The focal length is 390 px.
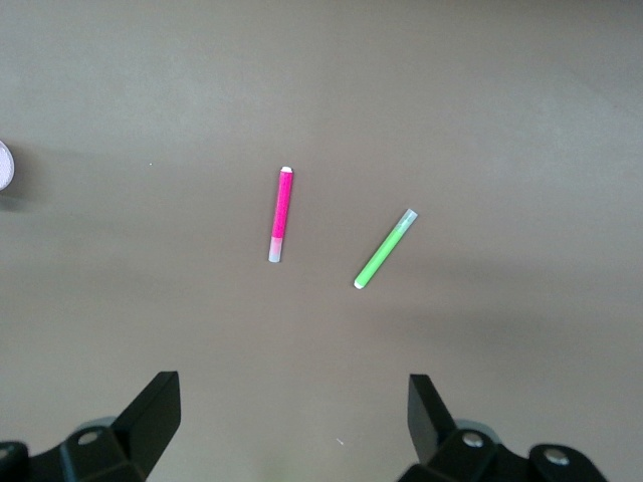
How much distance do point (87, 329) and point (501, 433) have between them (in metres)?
0.67

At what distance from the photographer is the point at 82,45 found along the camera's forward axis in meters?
0.50

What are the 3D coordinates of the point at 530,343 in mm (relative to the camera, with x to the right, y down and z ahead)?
(310, 152, 579)

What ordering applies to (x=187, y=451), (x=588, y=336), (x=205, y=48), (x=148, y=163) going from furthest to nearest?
(x=187, y=451), (x=588, y=336), (x=148, y=163), (x=205, y=48)

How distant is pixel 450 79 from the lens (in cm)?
50.1

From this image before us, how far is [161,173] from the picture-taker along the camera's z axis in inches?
21.17

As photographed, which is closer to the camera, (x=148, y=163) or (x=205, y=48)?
(x=205, y=48)

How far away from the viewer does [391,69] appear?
1.642ft

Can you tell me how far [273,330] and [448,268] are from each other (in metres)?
0.27

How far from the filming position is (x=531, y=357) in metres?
0.58

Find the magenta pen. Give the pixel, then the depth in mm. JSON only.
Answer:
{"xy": [281, 215], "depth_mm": 535}

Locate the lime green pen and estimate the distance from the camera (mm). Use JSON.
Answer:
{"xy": [385, 250], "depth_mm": 543}

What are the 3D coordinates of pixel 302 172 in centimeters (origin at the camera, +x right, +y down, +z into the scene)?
(-2.9, -9.6, 53.2)

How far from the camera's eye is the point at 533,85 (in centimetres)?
50.0

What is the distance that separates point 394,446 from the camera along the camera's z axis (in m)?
0.62

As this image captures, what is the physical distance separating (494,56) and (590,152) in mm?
182

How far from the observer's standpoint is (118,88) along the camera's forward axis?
0.51 m

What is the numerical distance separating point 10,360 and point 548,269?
2.726ft
